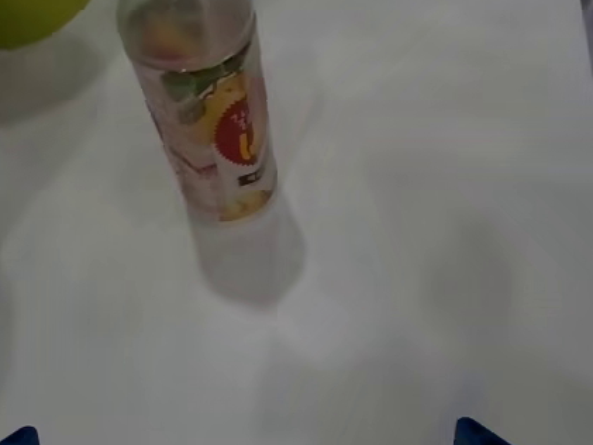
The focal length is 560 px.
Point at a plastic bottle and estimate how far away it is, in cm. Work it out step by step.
Position in the image: (190, 31)
Opposite edges: (131, 59), (254, 18)
Apparent size = sqrt((254 - 131)^2 + (59 - 18)^2) = 130 px
True size ≈ 6.2 cm
Distance from the camera = focal length * true size / apparent size = 560 * 6.2 / 130 = 26.7 cm
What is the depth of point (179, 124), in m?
0.295
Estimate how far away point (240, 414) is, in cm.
32.8
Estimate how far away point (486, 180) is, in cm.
37.8
